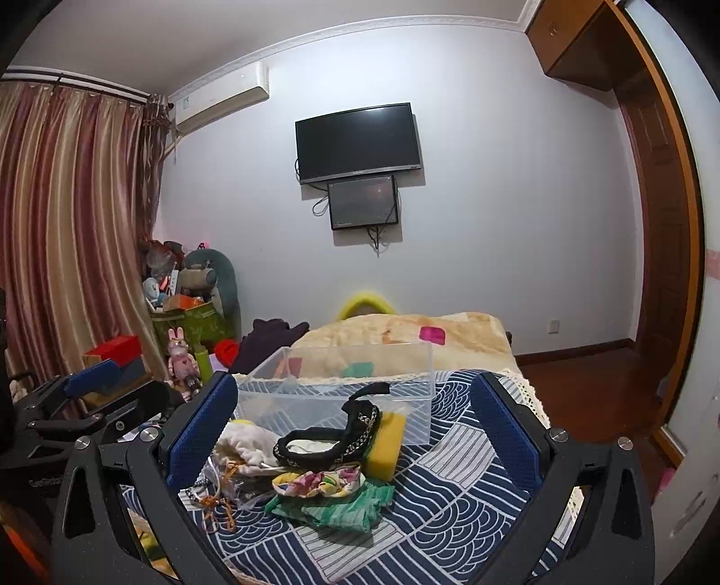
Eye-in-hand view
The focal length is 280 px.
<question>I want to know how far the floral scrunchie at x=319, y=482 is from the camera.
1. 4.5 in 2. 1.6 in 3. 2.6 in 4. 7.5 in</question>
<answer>4</answer>
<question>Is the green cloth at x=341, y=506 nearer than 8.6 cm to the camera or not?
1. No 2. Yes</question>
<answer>1</answer>
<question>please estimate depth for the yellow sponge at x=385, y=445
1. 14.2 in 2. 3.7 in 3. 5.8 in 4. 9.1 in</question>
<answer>4</answer>
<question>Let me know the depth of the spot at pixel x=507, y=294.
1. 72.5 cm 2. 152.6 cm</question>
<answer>2</answer>
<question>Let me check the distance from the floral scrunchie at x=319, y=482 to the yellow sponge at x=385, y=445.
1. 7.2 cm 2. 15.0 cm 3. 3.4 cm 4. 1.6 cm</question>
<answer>1</answer>
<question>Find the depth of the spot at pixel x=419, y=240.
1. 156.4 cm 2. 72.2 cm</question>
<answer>1</answer>
